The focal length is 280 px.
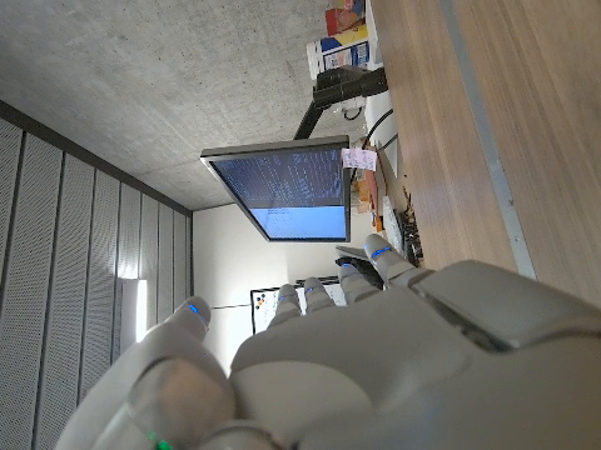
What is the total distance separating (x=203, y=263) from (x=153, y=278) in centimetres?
55.6

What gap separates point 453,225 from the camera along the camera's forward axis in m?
0.331

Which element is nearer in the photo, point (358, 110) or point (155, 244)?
point (358, 110)

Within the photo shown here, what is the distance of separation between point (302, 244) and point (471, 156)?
2045 mm

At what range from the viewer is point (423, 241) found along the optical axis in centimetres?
45.5

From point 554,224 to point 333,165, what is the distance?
0.528 metres

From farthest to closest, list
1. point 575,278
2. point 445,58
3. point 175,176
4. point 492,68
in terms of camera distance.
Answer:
point 175,176 > point 445,58 > point 492,68 > point 575,278

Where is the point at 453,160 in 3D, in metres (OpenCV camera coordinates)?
(0.154, -0.060, 0.310)

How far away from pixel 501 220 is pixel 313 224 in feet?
2.578

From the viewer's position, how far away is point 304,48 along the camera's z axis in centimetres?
117.8

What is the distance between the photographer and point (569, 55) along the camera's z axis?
16.0 cm

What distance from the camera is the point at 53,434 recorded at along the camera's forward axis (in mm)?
1111

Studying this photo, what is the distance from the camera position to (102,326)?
144.5cm

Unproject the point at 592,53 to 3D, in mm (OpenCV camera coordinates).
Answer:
(131, -71, 147)

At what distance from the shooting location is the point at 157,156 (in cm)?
172.3

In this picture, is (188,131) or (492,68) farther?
(188,131)

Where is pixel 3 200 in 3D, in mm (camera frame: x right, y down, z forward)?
(-1331, -102, 1094)

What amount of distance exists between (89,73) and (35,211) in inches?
26.62

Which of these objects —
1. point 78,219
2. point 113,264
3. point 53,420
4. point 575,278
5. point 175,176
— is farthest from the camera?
point 175,176

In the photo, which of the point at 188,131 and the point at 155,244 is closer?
the point at 188,131

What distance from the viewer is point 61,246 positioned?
130.7 cm

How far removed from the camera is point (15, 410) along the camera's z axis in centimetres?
99.4

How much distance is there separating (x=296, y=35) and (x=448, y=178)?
1.029 meters
